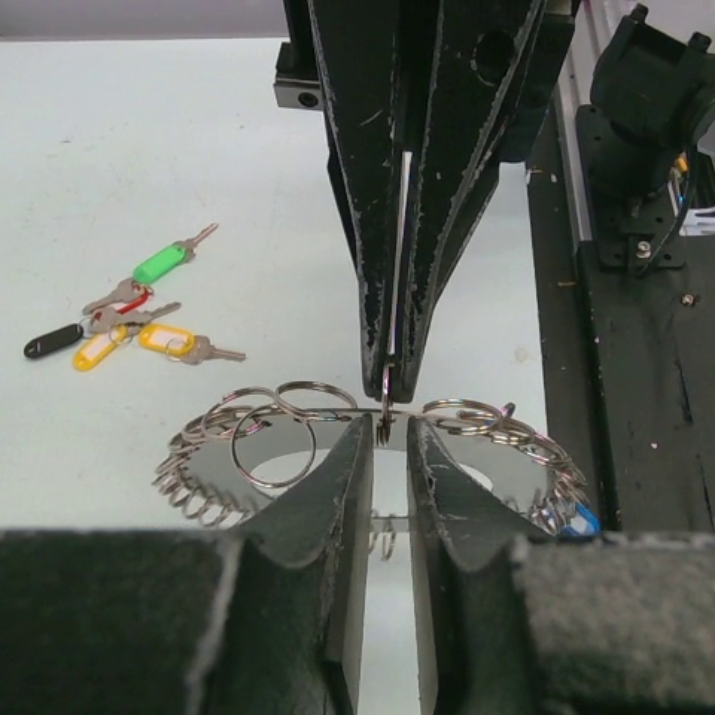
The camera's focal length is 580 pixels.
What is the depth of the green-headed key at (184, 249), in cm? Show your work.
Actual size ≈ 7.9 cm
Endpoints: (134, 279), (212, 233)
Size in pixels = √((212 - 134)² + (279 - 233)²) = 91 px
Depth = focal length × actual size / size in pixels = 580 × 7.9 / 91 = 50.4 cm
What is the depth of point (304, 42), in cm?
16.3
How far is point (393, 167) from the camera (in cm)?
12.7
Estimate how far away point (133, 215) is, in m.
0.54
